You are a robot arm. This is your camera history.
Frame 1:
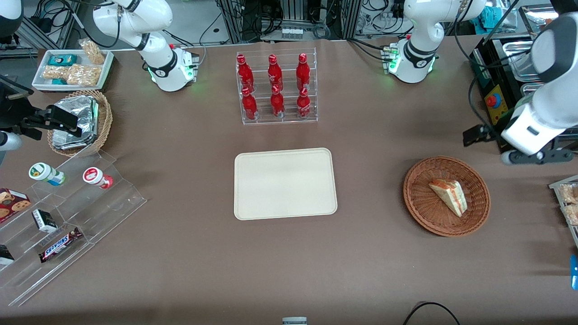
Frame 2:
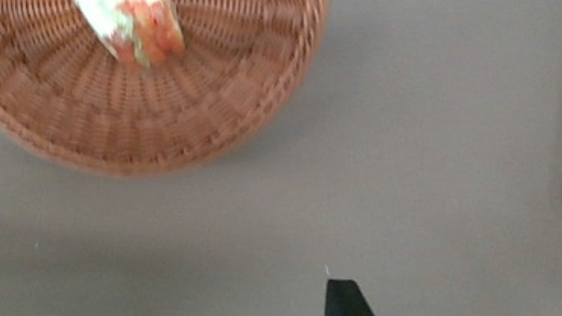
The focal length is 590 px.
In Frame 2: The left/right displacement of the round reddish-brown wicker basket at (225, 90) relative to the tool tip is 35 mm right.
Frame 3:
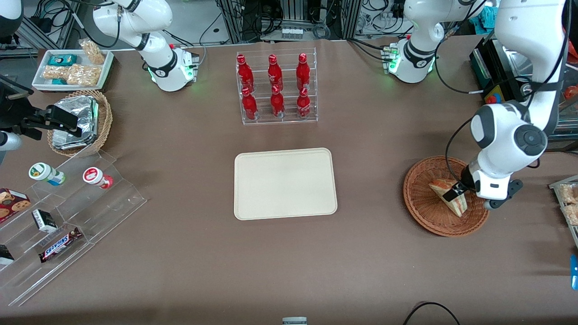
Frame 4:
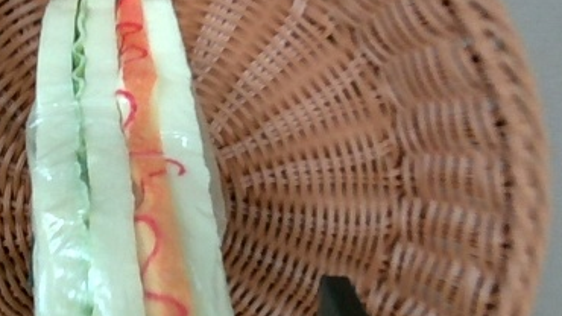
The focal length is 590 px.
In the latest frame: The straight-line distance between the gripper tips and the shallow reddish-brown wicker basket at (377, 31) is 134 mm.
